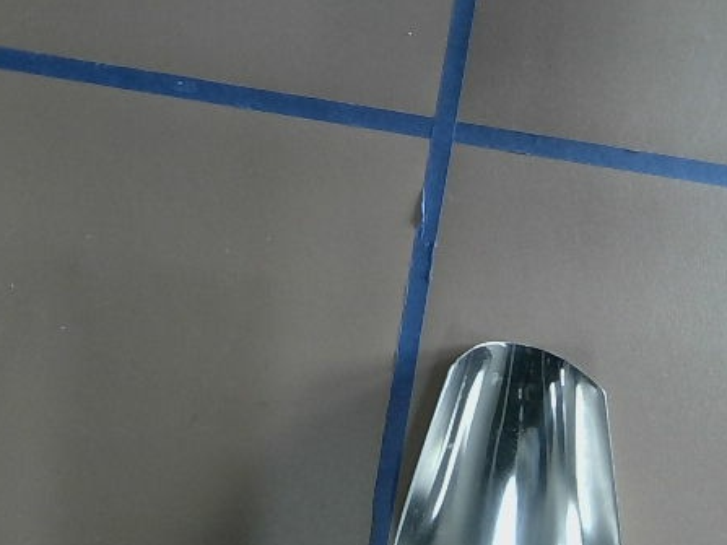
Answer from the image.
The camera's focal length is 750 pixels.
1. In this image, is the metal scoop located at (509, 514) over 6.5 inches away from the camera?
Yes
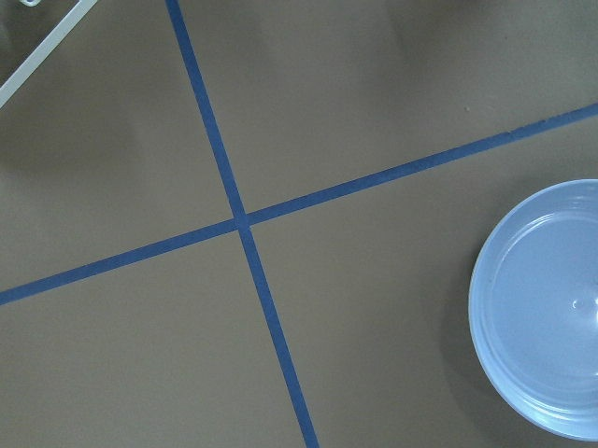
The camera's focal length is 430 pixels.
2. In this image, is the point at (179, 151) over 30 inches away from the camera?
No
